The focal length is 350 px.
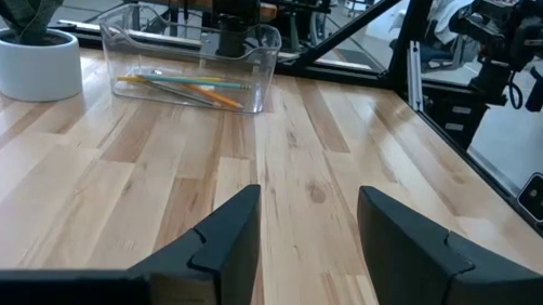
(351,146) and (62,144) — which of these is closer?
(62,144)

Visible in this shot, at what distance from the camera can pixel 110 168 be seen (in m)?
0.368

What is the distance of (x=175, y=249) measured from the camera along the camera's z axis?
0.222 feet

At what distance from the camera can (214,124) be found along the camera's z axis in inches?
19.15

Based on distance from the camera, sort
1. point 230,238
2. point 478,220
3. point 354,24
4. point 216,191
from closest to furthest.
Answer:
point 230,238
point 216,191
point 478,220
point 354,24

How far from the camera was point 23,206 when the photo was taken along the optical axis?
303 millimetres

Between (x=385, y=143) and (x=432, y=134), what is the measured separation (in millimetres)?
116

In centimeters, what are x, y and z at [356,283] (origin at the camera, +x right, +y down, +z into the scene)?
(6.9, 10.7, 28.6)

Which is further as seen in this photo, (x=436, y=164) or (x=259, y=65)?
(x=259, y=65)

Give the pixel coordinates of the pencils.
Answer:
(186, 81)

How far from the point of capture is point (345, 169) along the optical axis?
0.440m

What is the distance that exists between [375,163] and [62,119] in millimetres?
401

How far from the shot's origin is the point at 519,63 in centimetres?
71.6

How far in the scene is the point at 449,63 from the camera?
311.4 cm

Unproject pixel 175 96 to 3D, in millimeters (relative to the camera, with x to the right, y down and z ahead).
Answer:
(-149, -87, 548)

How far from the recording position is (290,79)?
0.713 metres

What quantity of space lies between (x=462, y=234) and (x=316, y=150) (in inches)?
7.79

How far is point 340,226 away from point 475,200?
20.0 cm
